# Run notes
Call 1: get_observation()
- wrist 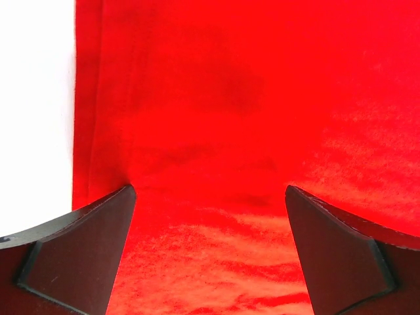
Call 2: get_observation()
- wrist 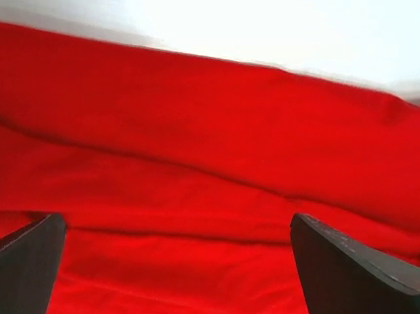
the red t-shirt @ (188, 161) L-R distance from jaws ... 1.1 centimeters right
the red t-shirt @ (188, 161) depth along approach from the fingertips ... 7.3 centimeters
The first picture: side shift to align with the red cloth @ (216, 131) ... 0.7 centimeters right
